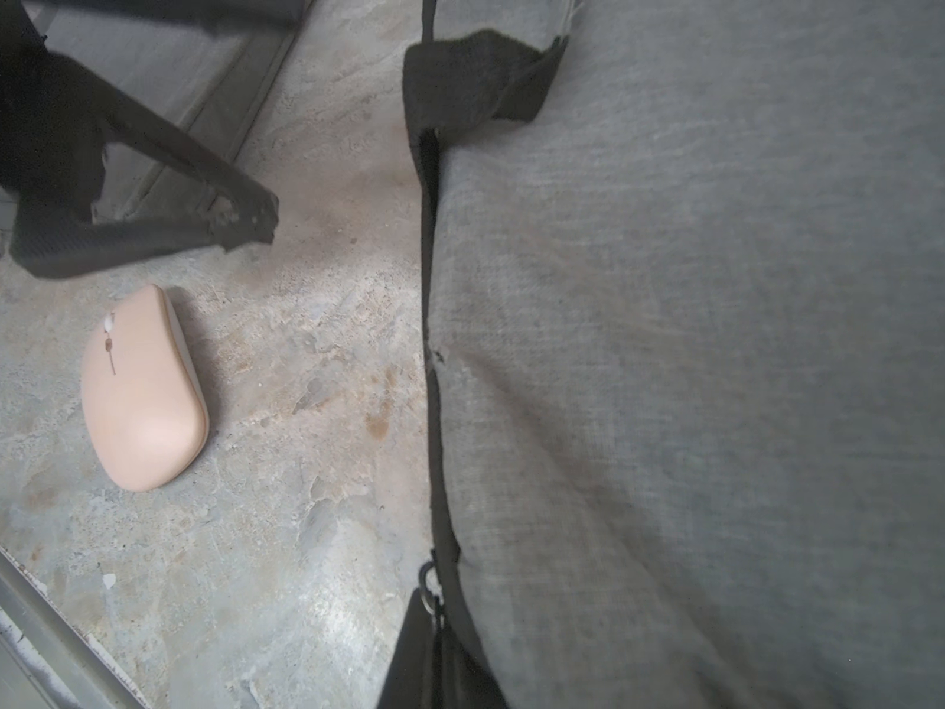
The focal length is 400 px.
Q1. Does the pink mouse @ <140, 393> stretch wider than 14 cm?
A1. No

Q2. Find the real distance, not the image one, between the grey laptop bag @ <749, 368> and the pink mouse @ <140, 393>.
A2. I'd say 24.1 cm.

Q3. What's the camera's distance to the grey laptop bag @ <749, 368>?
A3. That's 11.0 cm.

